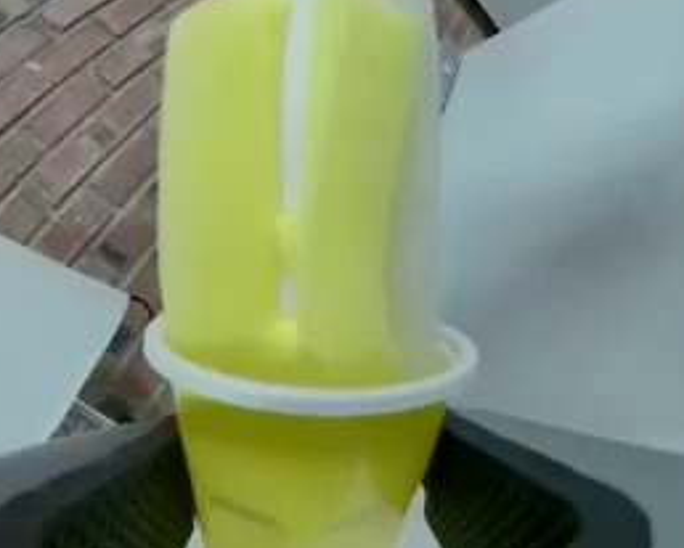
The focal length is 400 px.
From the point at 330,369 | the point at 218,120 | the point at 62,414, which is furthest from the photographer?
the point at 62,414

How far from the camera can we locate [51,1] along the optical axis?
1.300ft

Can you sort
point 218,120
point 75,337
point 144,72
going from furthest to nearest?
point 144,72 > point 75,337 > point 218,120

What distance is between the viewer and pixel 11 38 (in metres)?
0.366

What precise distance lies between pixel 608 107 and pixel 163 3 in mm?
625

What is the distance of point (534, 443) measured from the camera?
89 millimetres

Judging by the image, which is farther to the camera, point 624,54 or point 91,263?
point 91,263

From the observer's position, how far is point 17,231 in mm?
377

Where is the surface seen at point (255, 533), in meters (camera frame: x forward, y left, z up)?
(0.096, 0.021, -0.068)

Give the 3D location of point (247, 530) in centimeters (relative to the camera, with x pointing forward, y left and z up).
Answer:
(9.6, 2.3, -6.8)

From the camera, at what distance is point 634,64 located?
333 millimetres

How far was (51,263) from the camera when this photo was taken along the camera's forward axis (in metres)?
0.285

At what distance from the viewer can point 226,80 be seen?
0.195 feet

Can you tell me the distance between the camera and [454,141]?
51.5cm

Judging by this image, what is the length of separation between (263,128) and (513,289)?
28.8cm

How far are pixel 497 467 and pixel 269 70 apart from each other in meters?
0.094

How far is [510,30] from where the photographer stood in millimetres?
616

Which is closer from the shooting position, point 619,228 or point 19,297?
point 19,297

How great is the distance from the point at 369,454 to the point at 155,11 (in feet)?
2.190

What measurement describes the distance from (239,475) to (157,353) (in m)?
0.035

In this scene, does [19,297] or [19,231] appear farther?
[19,231]

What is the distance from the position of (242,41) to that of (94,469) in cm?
8.8

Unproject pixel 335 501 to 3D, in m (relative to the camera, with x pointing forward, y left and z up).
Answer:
(0.090, 0.001, -0.054)
